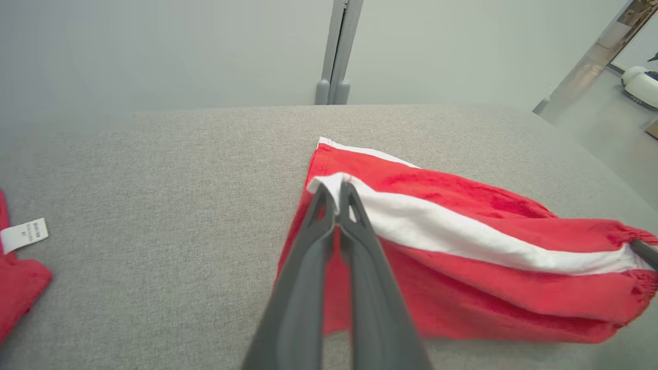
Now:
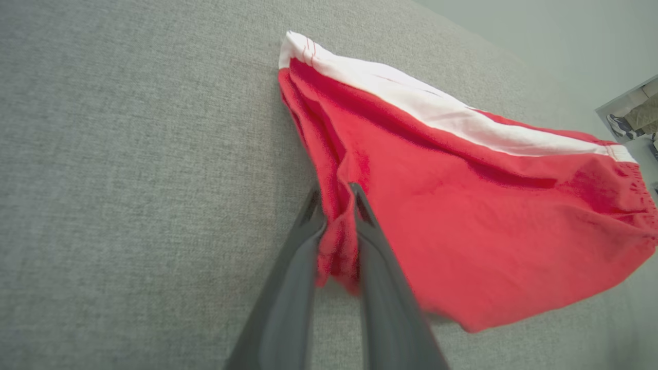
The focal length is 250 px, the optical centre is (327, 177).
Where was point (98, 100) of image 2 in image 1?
[162, 341]
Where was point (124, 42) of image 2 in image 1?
[163, 286]
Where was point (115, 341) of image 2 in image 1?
out of view
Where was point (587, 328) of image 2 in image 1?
[575, 353]
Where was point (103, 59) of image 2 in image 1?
[155, 307]
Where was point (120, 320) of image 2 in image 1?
out of view
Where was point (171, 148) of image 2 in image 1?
[216, 356]
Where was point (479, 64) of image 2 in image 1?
[415, 150]
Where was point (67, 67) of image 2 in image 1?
[135, 324]
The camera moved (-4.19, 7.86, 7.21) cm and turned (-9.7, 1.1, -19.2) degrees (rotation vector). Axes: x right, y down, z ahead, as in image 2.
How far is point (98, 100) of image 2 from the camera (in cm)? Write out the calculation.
Same point in image 1: (162, 341)
Lens distortion: too large to triangulate
Depth by eye ~ 11.4 cm
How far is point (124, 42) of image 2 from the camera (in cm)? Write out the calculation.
Same point in image 1: (163, 286)
Lens distortion: too large to triangulate
Depth by eye ~ 13.0 cm
